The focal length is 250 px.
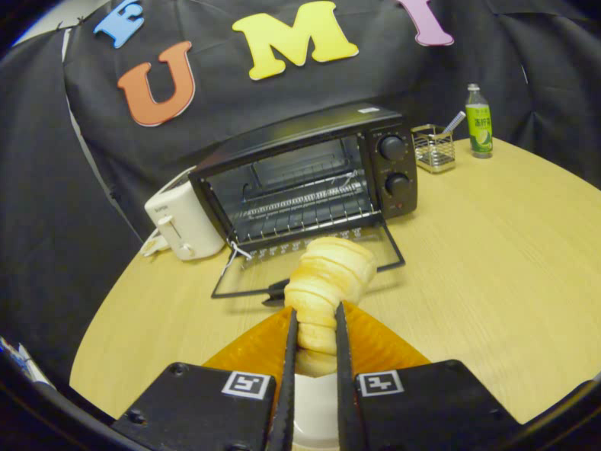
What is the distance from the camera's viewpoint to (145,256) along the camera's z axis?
0.565 meters

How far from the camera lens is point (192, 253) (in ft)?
1.529

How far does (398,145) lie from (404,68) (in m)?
0.531

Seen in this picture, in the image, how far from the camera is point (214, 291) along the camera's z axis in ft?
1.036

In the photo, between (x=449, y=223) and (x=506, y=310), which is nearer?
(x=506, y=310)

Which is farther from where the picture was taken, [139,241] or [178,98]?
[139,241]

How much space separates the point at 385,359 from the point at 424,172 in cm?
51.7

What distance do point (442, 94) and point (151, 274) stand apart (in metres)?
0.998

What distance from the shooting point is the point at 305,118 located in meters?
0.450

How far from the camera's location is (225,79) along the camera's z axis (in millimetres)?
605

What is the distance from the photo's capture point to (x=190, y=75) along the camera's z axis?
590mm

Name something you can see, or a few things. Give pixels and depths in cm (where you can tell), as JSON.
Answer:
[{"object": "bread roll", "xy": [327, 285], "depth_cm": 14.5}, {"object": "desk", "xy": [509, 260], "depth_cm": 22.7}, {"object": "open toaster oven door", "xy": [391, 249]}, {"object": "wire basket", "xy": [434, 148]}]

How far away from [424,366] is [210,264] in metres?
0.437

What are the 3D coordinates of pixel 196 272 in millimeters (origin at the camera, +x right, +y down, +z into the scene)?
(-197, 102, 437)

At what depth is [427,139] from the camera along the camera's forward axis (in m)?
0.439

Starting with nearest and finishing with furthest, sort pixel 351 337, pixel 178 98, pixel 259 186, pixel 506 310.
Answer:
pixel 351 337 → pixel 506 310 → pixel 259 186 → pixel 178 98

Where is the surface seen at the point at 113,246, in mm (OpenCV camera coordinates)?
(-725, 99, 762)

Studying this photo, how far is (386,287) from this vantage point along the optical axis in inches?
11.04
